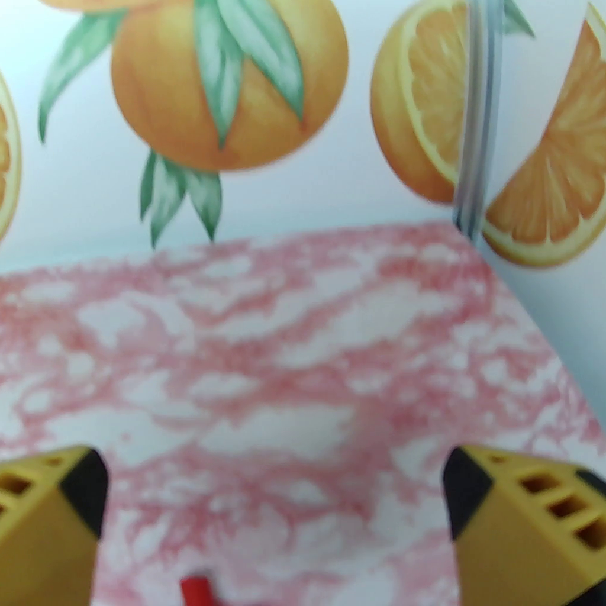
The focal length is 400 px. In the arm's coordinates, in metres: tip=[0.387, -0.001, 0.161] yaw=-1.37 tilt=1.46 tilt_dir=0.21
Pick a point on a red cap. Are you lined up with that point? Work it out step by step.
Red cap: pixel (197, 589)
Going straight down, the gripper lands at: (296, 590)
Error right in the image: about -0.056 m
Error up in the image: about -0.004 m
Image right, in the arm's axes = (cos(yaw), sin(yaw)) = (cos(-1.37), sin(-1.37)) = (0.199, -0.980)
Image up, in the arm's axes = (-sin(yaw), cos(yaw)) = (0.980, 0.199)
Move = error right * image right + error up * image up = -0.056 * (0.199, -0.980) + (-0.004) * (0.980, 0.199) = (-0.015, 0.054) m
New position = tip + move = (0.387, -0.001) + (-0.015, 0.054) = (0.372, 0.053) m
Length of the move = sqrt((-0.015)^2 + 0.054^2) = 0.056 m
Lined up (within 0.02 m)? 0.056 >= 0.02, so no
